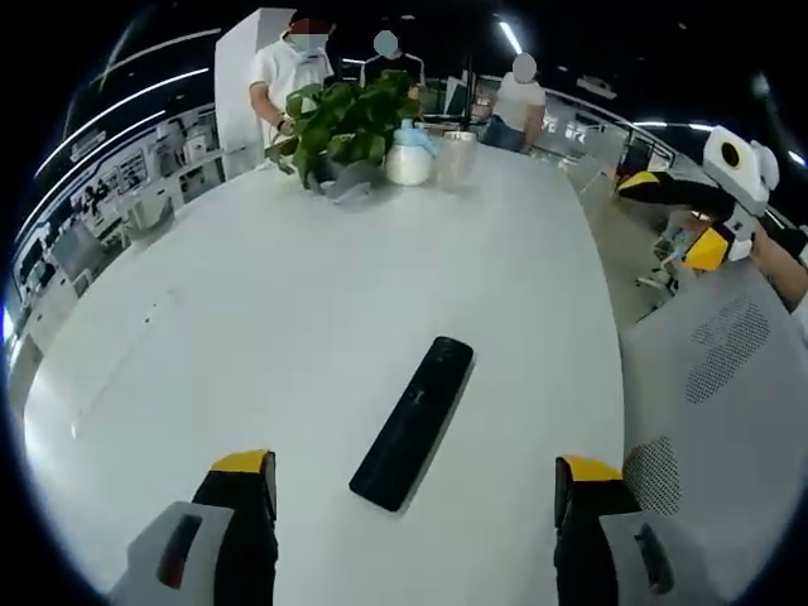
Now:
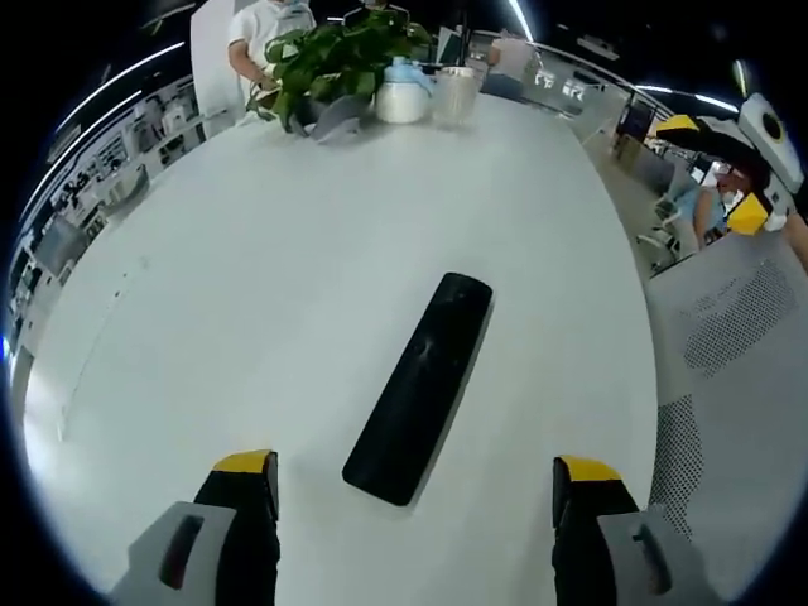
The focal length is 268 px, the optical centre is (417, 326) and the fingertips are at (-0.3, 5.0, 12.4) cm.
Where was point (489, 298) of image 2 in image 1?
[470, 357]
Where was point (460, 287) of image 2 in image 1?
[447, 348]
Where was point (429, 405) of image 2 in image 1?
[419, 437]
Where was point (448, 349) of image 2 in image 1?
[434, 398]
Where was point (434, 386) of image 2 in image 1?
[424, 424]
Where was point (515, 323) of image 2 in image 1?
[493, 376]
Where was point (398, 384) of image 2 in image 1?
[396, 420]
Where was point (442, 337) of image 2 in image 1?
[430, 389]
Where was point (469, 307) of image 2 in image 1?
[453, 365]
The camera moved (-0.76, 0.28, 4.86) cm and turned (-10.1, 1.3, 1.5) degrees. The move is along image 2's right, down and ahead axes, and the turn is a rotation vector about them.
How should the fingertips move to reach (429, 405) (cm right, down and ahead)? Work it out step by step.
Match in image 1: (419, 437)
Lens distortion: too large to triangulate
Depth ~ 13.9 cm
Right of the camera ~ 0.7 cm
Down from the camera ~ 4.3 cm
From the fingertips = (right, down, depth) - fingertips = (0.7, 4.3, 13.9) - (-0.3, 5.0, 12.4) = (1.0, -0.7, 1.5) cm
If I closed now, would that point be between the fingertips? maybe
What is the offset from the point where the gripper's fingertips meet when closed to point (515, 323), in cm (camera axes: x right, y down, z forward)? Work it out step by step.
Match in image 1: (493, 376)
Lens distortion: small
With the camera's turn undone = (493, 376) rotated by (10.1, -1.3, -1.5) degrees = (486, 326)
Shift in x = 486 - 515 = -29 px
Pixels from centre = 486 - 417 = 69 px
Depth = (focal length * move right - pixels from centre * move ahead) / shift = (268 * (-0.76) - 69 * 4.86) / (-29) = (-203.68 - 335.34) / (-29) = -539.02 / (-29) = 18.6 cm
Right of the camera ~ 7.1 cm
Down from the camera ~ -0.2 cm
From the fingertips = (right, down, depth) - fingertips = (7.1, -0.2, 18.6) - (-0.3, 5.0, 12.4) = (7.4, -5.2, 6.2) cm
If I closed now, would that point be between the fingertips? no
